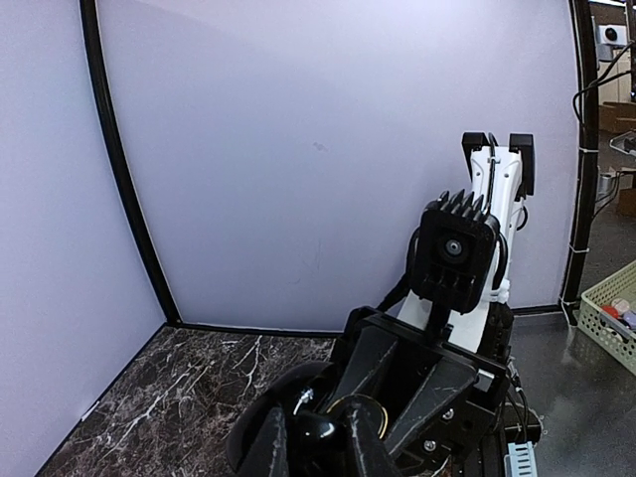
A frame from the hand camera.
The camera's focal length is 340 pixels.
closest to lens, the point at 581,164 or the point at 179,106 = The point at 581,164
direct distance the point at 500,138–the point at 581,164 = 17.5cm
the point at 18,288 distance from lens = 48.2cm
the point at 500,138 vs the point at 329,407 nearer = The point at 329,407
the point at 464,361 camera range = 15.2cm
